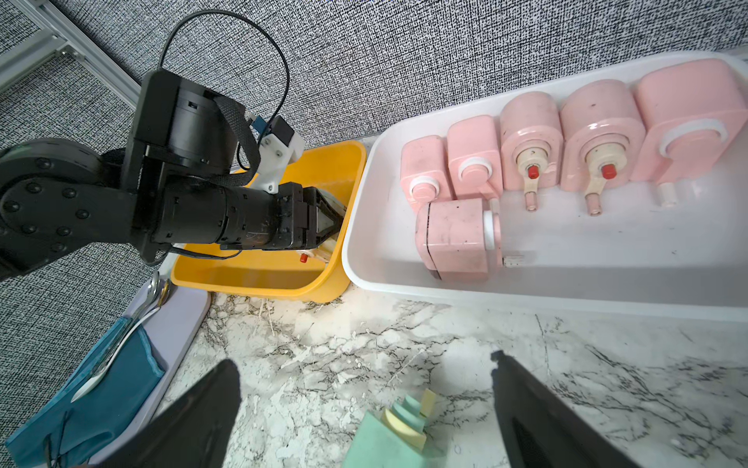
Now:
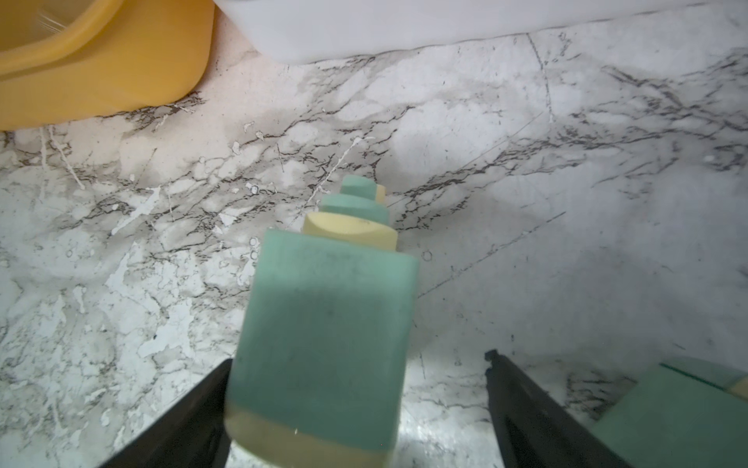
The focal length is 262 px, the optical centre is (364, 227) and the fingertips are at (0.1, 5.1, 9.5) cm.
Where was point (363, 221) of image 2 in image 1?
[408, 428]
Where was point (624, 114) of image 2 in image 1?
[602, 384]
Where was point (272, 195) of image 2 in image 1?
[368, 371]
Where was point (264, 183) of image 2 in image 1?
[365, 362]
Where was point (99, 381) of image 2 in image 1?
[251, 465]
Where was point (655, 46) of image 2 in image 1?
[624, 339]
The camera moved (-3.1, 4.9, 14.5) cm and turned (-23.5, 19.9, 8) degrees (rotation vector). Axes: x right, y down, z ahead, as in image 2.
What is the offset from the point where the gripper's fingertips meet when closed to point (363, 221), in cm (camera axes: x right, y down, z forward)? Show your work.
Match in image 1: (408, 428)
Lens distortion: small, but non-square pixels can throw off triangulation
Depth ≈ 8.7 cm
Right of the camera = (x − centre x) × depth / focal length = (363 − 364) × 8.7 / 262 = 0.0 cm
Down from the camera = (y − centre y) × depth / focal length = (221 − 227) × 8.7 / 262 = -0.2 cm
Offset = (right, down, depth) − fingertips = (0.0, -0.2, 8.7) − (0.1, 5.1, 9.5) = (-0.1, -5.3, -0.8) cm
Would the fingertips close on that exact spot? no
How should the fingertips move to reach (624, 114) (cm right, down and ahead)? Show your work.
Match in image 1: (602, 384)
Lens distortion: small
With the camera's turn undone = (602, 384) rotated by (23.5, -19.9, -8) degrees = (464, 226)
Shift in x = 464 − 624 = -160 px
Pixels from centre = 464 − 364 = 100 px
Depth = (focal length × move right − pixels from centre × move ahead) / shift = (262 × (-3.1) − 100 × 14.5) / (-160) = (-812.2 − 1450) / (-160) = -2262.2 / (-160) = 14.1 cm
Right of the camera ≈ 14.1 cm
Down from the camera ≈ -5.7 cm
Offset = (right, down, depth) − fingertips = (14.1, -5.7, 14.1) − (0.1, 5.1, 9.5) = (14.0, -10.8, 4.6) cm
Would the fingertips close on that exact spot? no
